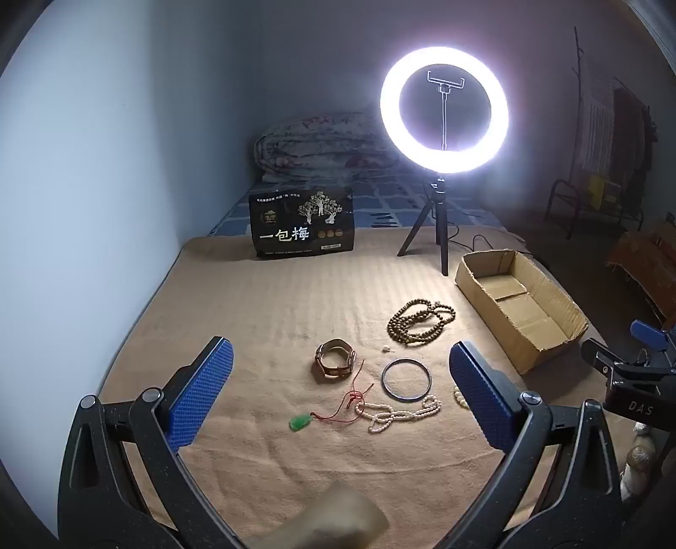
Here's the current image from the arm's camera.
Q: Is the horizontal gap from the cardboard box at (531, 317) to the right edge bigger than half the image width?
[A] yes [B] no
A: [B] no
Q: Would the cardboard box at (531, 317) survive a crop that discards the right half of the image?
[A] yes [B] no
A: [B] no
